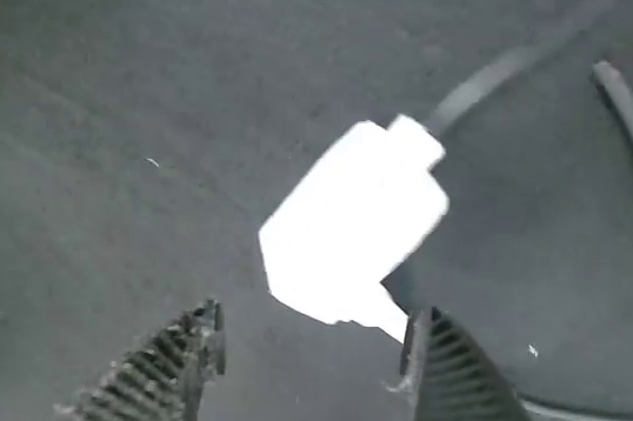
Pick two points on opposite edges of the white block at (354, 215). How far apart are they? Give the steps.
Actual size ≈ 4.4 cm
Edge pixels: (289, 193), (424, 239)
Size in pixels = √((424 - 289)² + (239 - 193)²) = 143 px
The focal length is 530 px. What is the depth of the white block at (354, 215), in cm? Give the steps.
Distance = focal length × actual size / size in pixels = 530 × 4.4 / 143 = 16.3 cm
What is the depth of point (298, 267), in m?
0.17
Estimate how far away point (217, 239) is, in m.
0.17
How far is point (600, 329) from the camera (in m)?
0.18
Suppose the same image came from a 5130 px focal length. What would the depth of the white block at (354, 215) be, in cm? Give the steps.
Distance = focal length × actual size / size in pixels = 5130 × 4.4 / 143 = 157.8 cm
